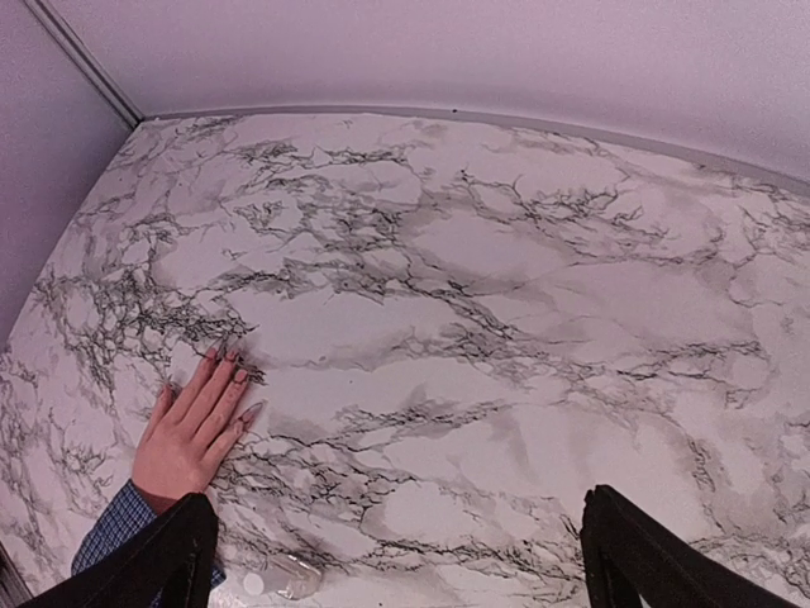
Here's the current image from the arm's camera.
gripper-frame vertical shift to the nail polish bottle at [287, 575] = 21.5 centimetres down
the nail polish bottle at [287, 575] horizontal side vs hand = left
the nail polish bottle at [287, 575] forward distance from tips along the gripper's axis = 9.6 centimetres
